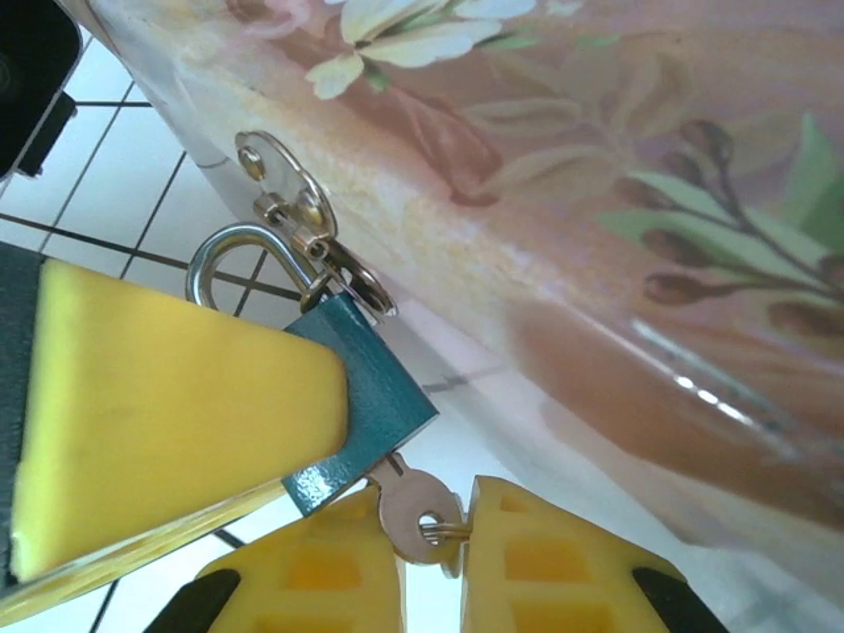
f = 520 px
Input: In the tool frame, what's the up-or-down component of the offset to the padlock at (391, 408) from the tool axis? I need it in centimetres.
Output: 2.7 up
Input: How far left/right must the TCP travel to sit in line with the thin metal key? I need it in centimetres.
Output: 0.3 to the left
Input: distance left right from fingers to the padlock at (391, 408)? I need it in centimetres.
Output: 0.7 to the left
